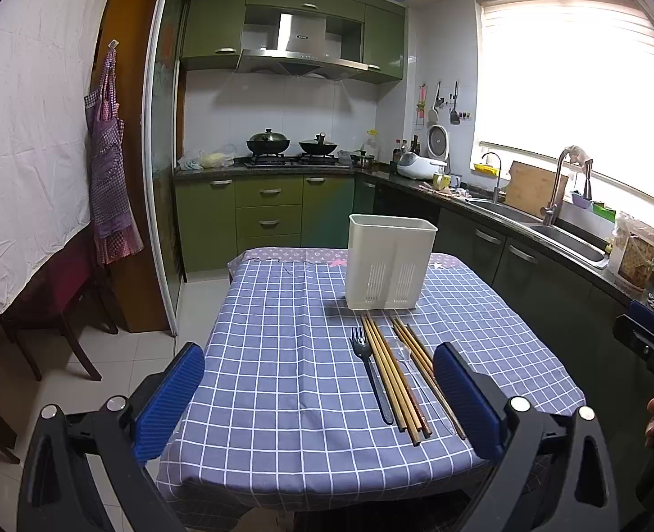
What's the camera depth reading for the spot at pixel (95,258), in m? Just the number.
1.05
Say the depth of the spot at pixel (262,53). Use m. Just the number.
1.44
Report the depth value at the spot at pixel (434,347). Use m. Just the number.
0.41
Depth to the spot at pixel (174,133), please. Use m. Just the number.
1.55
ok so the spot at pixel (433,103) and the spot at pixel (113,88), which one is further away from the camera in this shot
spot at pixel (433,103)
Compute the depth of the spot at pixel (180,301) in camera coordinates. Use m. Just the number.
1.65
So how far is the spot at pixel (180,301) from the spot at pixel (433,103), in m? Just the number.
2.34
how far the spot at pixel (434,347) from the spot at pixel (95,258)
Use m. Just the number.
1.50
